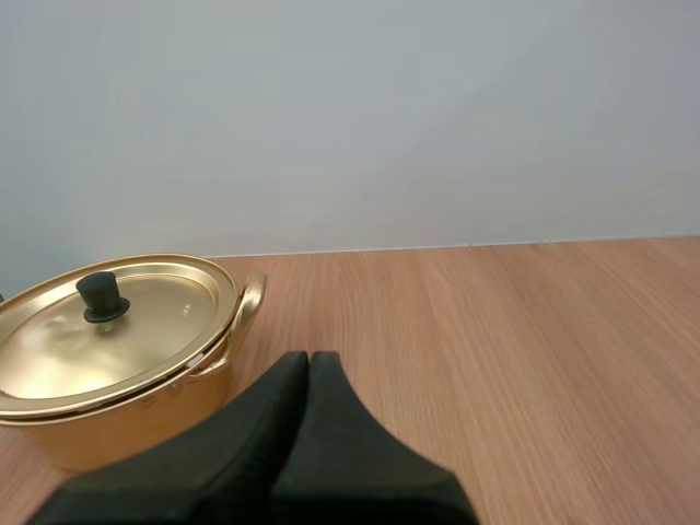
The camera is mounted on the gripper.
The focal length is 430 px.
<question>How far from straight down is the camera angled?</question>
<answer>61 degrees.</answer>
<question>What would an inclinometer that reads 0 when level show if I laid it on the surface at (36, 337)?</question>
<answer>3 degrees.</answer>
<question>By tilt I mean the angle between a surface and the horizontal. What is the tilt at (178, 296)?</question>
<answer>4 degrees.</answer>
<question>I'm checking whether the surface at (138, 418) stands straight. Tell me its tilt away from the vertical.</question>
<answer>12 degrees.</answer>
